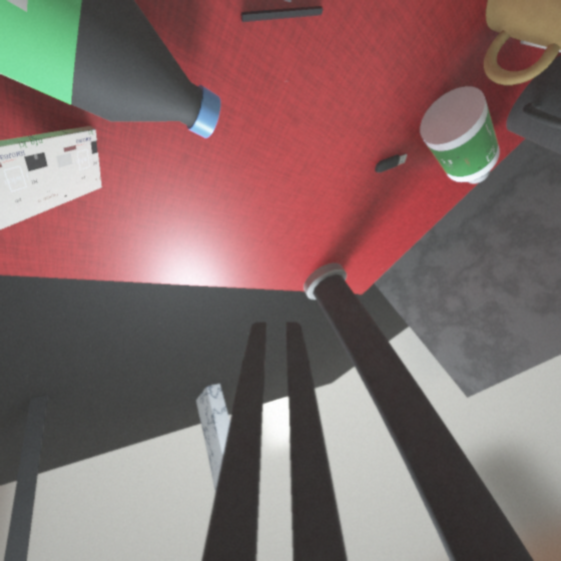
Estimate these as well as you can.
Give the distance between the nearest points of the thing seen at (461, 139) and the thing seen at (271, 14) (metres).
~0.18 m
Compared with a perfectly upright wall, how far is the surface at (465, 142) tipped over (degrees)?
~70 degrees
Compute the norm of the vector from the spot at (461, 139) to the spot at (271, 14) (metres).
~0.23 m
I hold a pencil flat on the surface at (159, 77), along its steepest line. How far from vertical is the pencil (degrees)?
~56 degrees
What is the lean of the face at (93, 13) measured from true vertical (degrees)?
~55 degrees
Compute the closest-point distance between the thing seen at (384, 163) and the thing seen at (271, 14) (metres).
~0.17 m
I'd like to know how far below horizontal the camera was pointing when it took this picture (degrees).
~34 degrees
